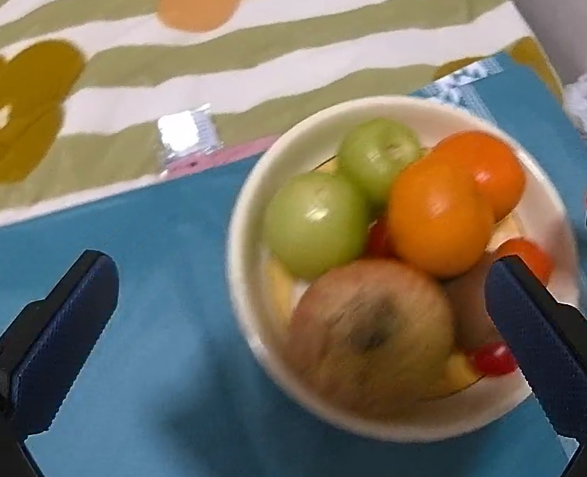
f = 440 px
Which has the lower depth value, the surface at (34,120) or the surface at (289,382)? surface at (289,382)
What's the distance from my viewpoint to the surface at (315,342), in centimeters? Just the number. 17.5
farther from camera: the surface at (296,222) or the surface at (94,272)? surface at (296,222)
